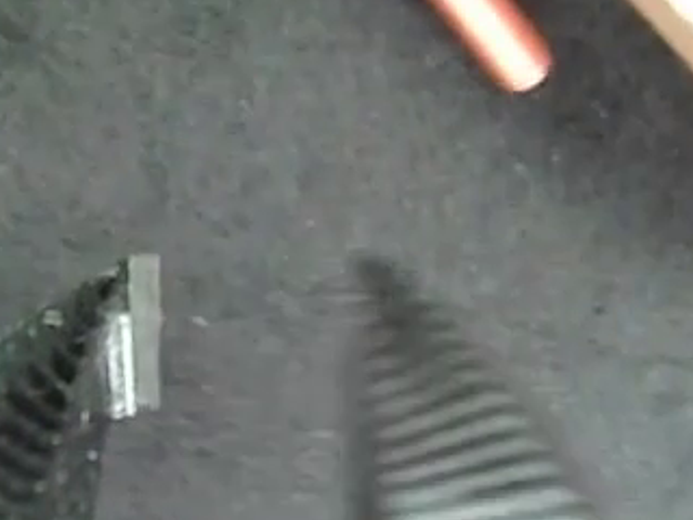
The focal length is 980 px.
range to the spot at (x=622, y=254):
15.9 centimeters.
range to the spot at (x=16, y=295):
14.7 centimeters.
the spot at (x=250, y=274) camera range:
15.1 centimeters.
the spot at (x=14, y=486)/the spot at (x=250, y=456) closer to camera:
The spot at (x=14, y=486).
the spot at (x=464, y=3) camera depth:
13.4 centimeters.
